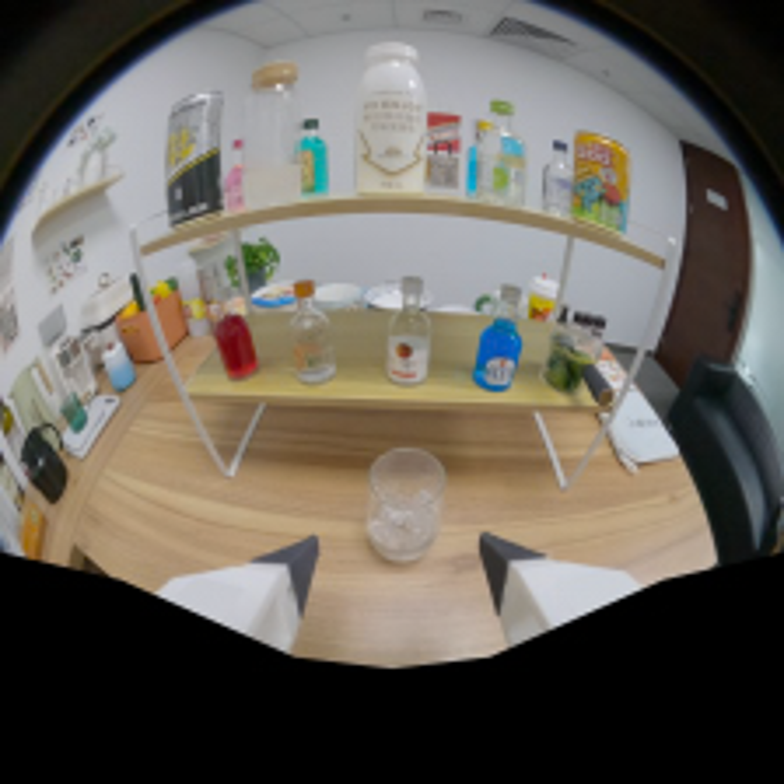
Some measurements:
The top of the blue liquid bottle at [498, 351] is 25.3 centimeters above the table.
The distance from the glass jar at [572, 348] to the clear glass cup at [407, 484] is 20.8 centimeters.
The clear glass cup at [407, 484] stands 13.5 centimeters high.
